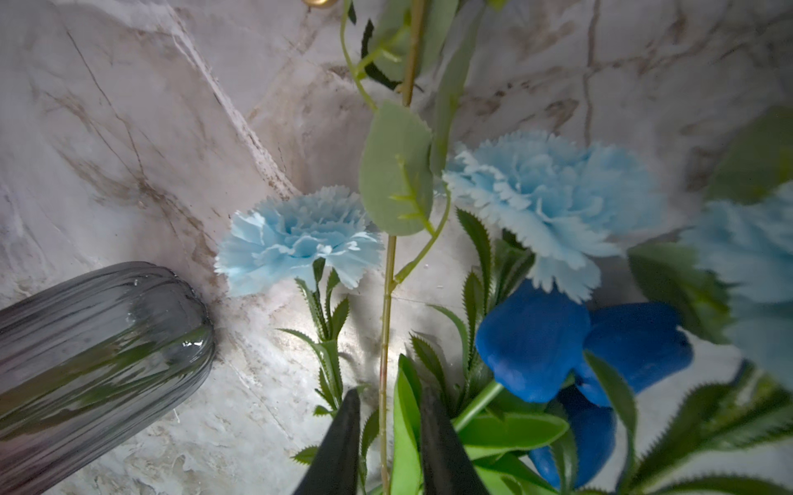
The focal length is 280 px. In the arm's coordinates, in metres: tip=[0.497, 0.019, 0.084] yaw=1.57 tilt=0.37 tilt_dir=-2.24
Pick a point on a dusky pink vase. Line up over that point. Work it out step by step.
Dusky pink vase: pixel (98, 334)
Spot straight below the gripper: (426, 315)
Offset right in the picture ~ -0.167 m
Offset up in the picture ~ -0.008 m
Picture right, in the arm's axes = (cos(yaw), sin(yaw)) = (cos(1.57), sin(1.57)) = (0.001, 1.000)
Picture up, in the arm's axes = (-sin(yaw), cos(yaw)) = (-1.000, 0.001)
Move = offset right * picture right + offset up * picture up = -0.167 * (0.001, 1.000) + (-0.008) * (-1.000, 0.001) = (0.008, -0.167) m
New position = tip + move = (0.497, 0.019) + (0.008, -0.167) = (0.505, -0.148) m
Length of the move = sqrt(0.008**2 + (-0.167)**2) = 0.167 m
Lined up before moving (within 0.02 m)? 0.167 >= 0.02, so no
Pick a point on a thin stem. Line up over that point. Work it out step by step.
Thin stem: pixel (386, 299)
Spot straight below the gripper: (426, 315)
Offset right in the picture ~ -0.022 m
Offset up in the picture ~ 0.008 m
Picture right, in the arm's axes = (cos(yaw), sin(yaw)) = (cos(1.57), sin(1.57)) = (0.001, 1.000)
Picture up, in the arm's axes = (-sin(yaw), cos(yaw)) = (-1.000, 0.001)
Move = offset right * picture right + offset up * picture up = -0.022 * (0.001, 1.000) + 0.008 * (-1.000, 0.001) = (-0.008, -0.022) m
New position = tip + move = (0.497, 0.019) + (-0.008, -0.022) = (0.489, -0.003) m
Length of the move = sqrt((-0.008)**2 + (-0.022)**2) = 0.023 m
Lined up before moving (within 0.02 m)? 0.023 >= 0.02, so no
